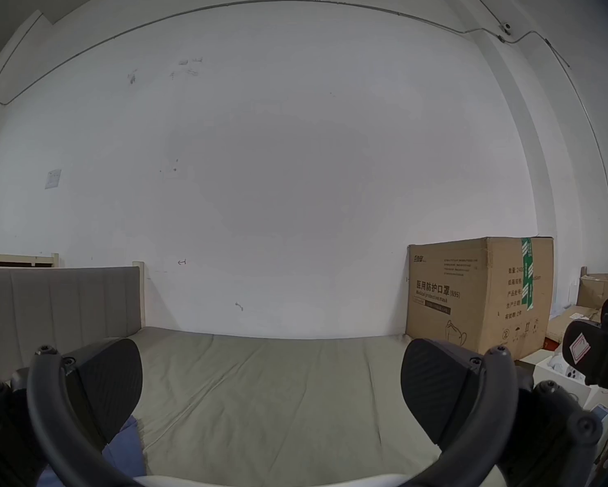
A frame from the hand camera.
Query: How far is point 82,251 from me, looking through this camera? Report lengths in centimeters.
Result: 109.6 cm.
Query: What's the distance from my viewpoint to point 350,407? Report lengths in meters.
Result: 0.557 m.
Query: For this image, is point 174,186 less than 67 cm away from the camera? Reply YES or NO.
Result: NO.
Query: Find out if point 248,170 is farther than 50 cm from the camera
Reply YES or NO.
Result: YES.
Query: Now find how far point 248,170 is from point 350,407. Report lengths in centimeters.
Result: 118.1 cm.
